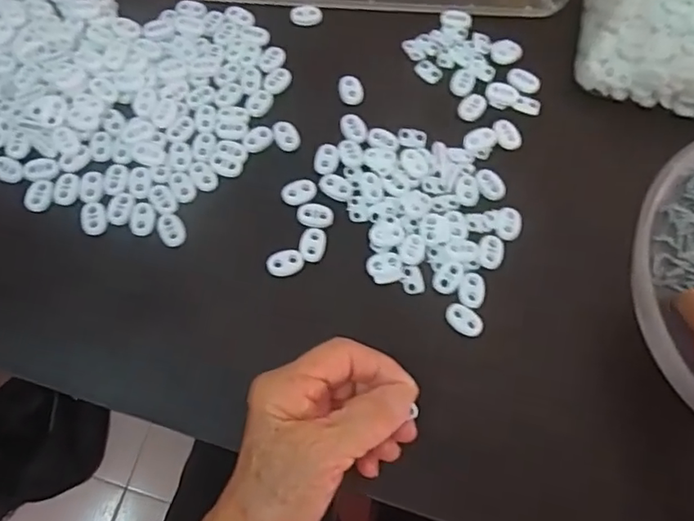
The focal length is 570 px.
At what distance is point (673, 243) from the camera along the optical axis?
0.40 m

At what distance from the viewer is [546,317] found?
1.254ft

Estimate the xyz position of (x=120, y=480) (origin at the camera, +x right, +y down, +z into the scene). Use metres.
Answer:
(-0.417, 0.402, 0.993)

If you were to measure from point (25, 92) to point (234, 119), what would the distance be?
0.14 m

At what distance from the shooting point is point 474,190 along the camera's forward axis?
39.6 centimetres

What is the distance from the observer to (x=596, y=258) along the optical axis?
384 mm

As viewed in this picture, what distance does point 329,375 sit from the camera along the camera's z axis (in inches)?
10.92

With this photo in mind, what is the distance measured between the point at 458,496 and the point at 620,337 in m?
0.14

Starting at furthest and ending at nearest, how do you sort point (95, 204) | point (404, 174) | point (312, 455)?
point (404, 174)
point (95, 204)
point (312, 455)

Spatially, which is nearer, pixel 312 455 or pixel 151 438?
pixel 312 455

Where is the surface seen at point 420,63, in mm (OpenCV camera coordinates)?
(53, -148, 434)

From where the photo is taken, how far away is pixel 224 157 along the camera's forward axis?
378 millimetres

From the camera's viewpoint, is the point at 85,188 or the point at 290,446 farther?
the point at 85,188

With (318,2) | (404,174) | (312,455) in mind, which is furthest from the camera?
(318,2)

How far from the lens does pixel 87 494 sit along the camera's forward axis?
0.98 m

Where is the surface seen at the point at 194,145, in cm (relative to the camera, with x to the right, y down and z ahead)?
(-10.6, -7.9, 37.9)

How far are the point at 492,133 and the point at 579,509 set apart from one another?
0.817 ft

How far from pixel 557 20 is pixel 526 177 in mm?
146

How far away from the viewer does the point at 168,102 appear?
38.4 centimetres

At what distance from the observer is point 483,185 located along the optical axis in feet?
1.30

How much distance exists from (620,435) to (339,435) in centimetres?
20.8

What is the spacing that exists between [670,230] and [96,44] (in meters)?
0.42
